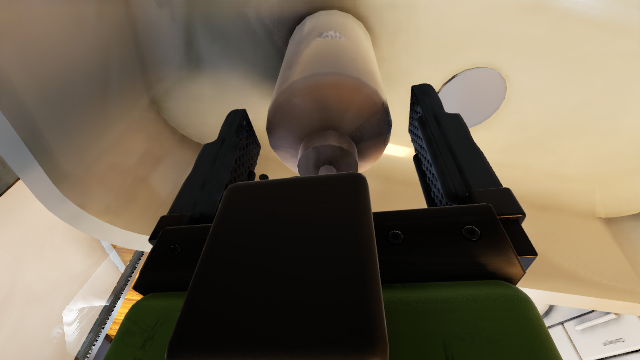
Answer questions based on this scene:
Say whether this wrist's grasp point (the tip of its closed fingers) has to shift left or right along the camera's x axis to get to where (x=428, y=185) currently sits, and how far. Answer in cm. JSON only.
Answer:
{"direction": "right", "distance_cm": 4.3}

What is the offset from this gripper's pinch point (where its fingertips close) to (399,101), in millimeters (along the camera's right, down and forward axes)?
(65, -35, 86)

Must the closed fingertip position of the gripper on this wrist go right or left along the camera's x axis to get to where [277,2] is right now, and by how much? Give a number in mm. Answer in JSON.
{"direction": "left", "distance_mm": 34}

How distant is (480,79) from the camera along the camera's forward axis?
222 millimetres

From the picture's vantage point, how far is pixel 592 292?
262 mm

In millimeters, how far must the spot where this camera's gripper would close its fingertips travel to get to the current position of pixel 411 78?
111

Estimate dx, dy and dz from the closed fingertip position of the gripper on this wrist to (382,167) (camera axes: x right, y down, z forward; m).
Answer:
(0.059, 0.022, 0.125)

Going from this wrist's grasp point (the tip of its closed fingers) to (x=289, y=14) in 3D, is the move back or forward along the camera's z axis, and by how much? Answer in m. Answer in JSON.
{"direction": "forward", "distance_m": 0.040}

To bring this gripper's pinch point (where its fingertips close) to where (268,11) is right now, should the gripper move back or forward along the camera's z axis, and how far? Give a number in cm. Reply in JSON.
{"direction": "forward", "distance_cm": 3.9}

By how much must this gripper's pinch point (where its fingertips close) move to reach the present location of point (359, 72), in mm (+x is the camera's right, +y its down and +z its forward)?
(13, -15, -28)

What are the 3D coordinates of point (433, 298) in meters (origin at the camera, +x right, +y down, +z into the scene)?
(0.023, 0.024, 0.056)

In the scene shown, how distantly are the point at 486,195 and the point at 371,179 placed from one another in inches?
7.72

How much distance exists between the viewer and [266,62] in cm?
22.0

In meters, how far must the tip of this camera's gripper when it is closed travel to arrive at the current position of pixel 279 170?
0.118

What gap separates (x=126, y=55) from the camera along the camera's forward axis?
0.620ft

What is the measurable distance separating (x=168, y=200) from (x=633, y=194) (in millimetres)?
474

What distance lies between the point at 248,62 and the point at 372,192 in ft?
0.527

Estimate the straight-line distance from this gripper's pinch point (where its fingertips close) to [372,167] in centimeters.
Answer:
13.5

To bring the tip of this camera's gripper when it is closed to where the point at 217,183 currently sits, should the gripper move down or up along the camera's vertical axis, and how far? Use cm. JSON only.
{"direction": "down", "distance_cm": 3.6}

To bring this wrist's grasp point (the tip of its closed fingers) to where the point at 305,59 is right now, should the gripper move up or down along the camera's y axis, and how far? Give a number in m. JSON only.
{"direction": "up", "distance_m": 0.026}
